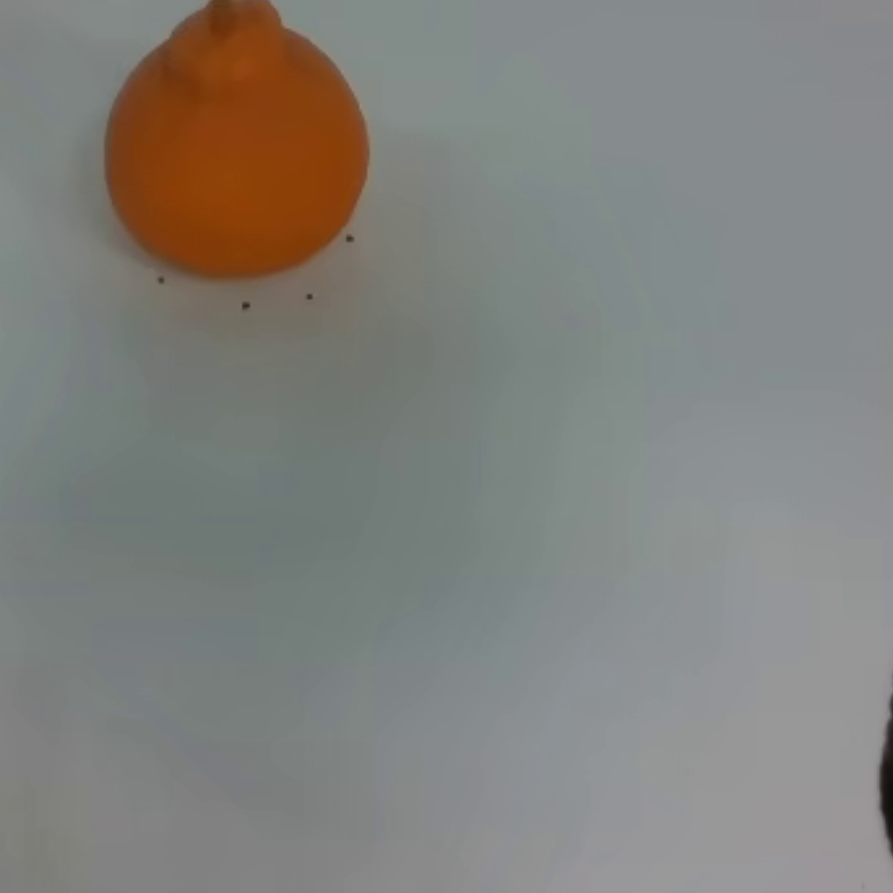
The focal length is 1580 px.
Depth-wise, along the approach, the orange at pixel (235,152) lies in front of the fingers by 0.31 meters.
